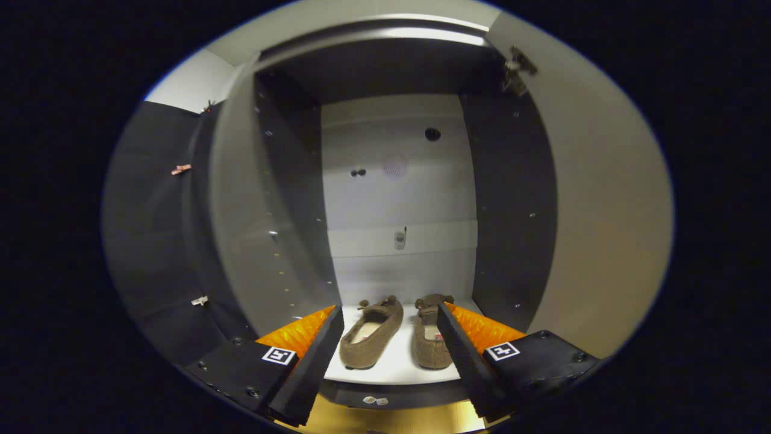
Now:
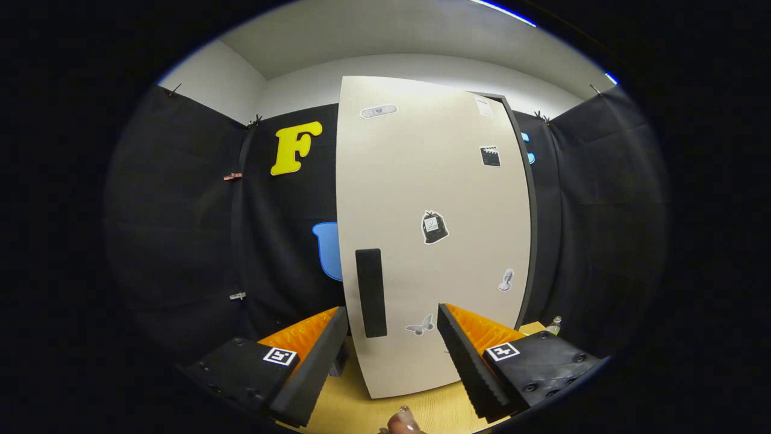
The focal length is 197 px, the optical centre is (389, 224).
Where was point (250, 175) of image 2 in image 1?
[199, 165]
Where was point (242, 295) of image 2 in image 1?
[204, 300]
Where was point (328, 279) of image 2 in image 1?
hidden
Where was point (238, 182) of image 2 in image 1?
[187, 176]
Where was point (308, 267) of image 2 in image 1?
hidden
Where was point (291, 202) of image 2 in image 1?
hidden
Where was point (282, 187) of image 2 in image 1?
hidden
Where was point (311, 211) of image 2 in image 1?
hidden
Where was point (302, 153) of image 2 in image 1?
hidden
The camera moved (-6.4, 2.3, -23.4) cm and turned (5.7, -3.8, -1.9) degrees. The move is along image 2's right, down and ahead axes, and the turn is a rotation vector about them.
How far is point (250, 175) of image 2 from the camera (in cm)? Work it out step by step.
In image 1: (199, 165)
Lens distortion: too large to triangulate
Depth by eye ≈ 82.7 cm
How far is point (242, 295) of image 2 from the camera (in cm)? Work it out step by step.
In image 1: (204, 300)
Lens distortion: too large to triangulate
Depth by eye ≈ 74.6 cm
